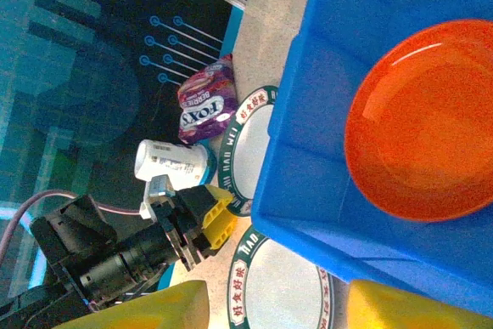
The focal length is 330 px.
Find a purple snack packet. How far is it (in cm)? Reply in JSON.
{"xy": [208, 101], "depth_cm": 54.8}
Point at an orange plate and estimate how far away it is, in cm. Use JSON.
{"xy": [444, 131], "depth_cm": 24.7}
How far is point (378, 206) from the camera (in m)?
0.262
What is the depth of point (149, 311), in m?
0.072
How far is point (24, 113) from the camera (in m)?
0.517
